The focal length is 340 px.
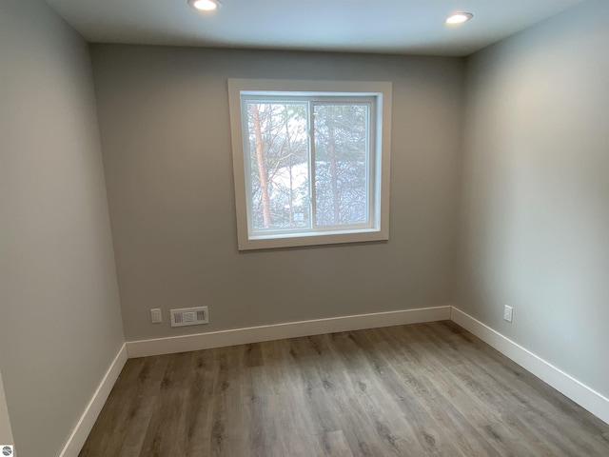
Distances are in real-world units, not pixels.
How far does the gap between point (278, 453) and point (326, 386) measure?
0.61m

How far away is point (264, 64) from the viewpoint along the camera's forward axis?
8.23 ft

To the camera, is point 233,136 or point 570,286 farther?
point 233,136

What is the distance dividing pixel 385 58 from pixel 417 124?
1.88 feet

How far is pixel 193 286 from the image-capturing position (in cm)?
266

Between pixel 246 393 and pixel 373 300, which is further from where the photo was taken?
pixel 373 300

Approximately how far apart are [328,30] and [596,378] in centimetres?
259

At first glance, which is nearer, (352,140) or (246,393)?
(246,393)

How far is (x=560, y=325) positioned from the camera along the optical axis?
2.14 meters

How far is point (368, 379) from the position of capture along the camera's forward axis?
7.65 ft

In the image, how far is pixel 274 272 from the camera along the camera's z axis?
2787 millimetres

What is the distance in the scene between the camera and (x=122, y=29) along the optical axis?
205cm

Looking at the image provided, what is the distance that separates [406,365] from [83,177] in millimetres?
2478

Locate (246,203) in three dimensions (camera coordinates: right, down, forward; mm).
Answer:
(-451, -198, 2695)

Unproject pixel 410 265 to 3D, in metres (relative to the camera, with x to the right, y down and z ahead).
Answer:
(0.94, 0.32, 3.04)

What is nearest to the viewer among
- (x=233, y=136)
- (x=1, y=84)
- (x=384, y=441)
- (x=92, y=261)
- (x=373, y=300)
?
(x=1, y=84)

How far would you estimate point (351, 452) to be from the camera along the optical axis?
173cm

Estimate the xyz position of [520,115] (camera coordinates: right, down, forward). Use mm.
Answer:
(1459, -760, 2316)

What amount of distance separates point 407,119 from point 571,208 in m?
1.32

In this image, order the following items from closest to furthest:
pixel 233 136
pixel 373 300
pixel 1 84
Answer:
pixel 1 84
pixel 233 136
pixel 373 300

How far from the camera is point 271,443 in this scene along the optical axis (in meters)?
1.80

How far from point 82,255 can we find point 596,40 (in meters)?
3.04

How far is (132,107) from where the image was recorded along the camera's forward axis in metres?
2.37
